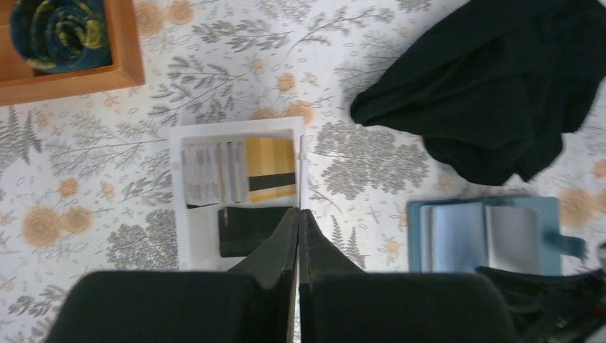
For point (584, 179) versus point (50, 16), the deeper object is point (584, 179).
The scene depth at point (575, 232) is 0.349 m.
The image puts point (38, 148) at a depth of 0.346 m.
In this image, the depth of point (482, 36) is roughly 0.259 m.
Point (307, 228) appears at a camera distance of 0.111 m.
